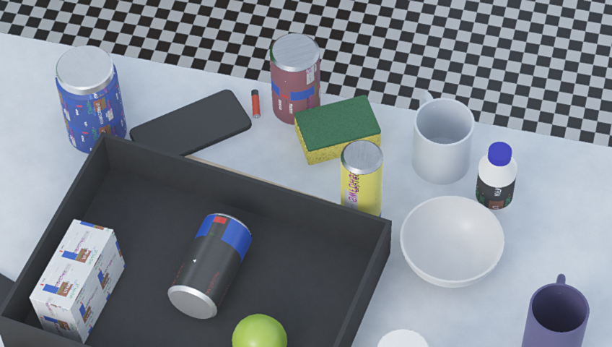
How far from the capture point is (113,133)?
2.092m

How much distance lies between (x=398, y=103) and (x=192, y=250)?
3.596ft

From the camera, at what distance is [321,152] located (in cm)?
208.4

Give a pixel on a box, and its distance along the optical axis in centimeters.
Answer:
(78, 280), 190.1 centimeters

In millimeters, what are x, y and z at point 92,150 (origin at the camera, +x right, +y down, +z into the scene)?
(-276, -30, 2029)

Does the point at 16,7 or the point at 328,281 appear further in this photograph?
the point at 16,7

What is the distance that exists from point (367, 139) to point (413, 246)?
0.174 meters

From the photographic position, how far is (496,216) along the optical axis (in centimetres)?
204.8

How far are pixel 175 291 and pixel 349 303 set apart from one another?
220mm

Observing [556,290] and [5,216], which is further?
[5,216]

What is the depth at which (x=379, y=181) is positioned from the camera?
196.1 centimetres

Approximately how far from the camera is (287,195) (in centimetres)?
199.0

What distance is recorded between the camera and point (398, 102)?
298.0 cm

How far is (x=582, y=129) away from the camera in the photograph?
2935 mm

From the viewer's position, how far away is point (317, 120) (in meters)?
2.099

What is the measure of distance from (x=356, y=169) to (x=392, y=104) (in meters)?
1.061

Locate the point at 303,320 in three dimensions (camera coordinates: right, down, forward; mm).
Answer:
(-3, 183, 1958)

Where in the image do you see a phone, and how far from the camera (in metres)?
[195, 125], 2.134 metres

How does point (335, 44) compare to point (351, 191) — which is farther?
point (335, 44)
